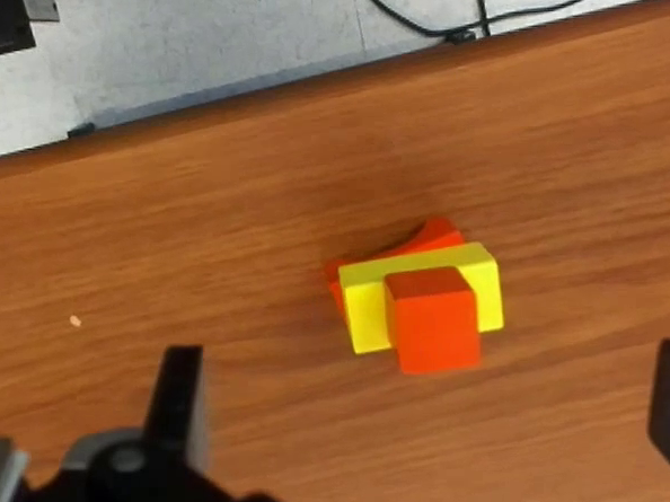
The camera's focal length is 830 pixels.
Is the orange block at (425,294) over 1.9cm across? (yes/no)
yes
The location of the yellow block at (361,275): how do I move the orange block at (425,294) there, using the camera's left/right, up/down and forward/back?
left 2.1cm, then up 0.7cm, then forward 3.4cm
